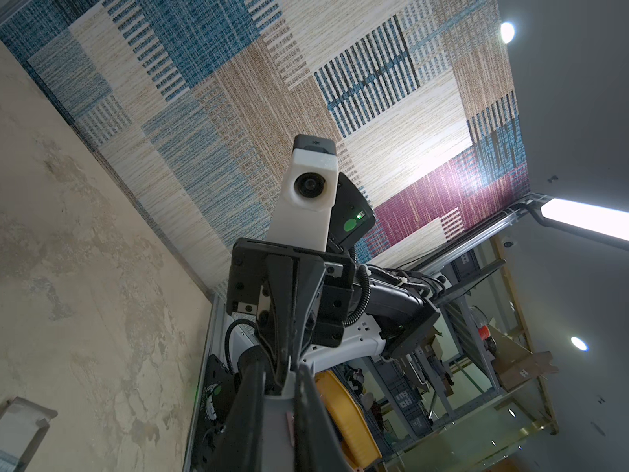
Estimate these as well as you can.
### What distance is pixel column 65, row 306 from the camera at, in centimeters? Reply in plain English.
The range from the camera to pixel column 65, row 306 is 29.1 cm.

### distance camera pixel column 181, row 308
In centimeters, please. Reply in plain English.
Pixel column 181, row 308 sits 53.1 cm from the camera.

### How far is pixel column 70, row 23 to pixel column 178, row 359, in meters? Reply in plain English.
The estimated distance from pixel column 178, row 359 to pixel column 70, row 23 is 0.665 m.

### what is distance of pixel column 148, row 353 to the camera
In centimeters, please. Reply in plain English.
The camera sees pixel column 148, row 353 at a depth of 38.6 cm.

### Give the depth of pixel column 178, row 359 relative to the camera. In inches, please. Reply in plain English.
The distance from the camera to pixel column 178, row 359 is 17.5 in.

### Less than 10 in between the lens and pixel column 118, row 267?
No

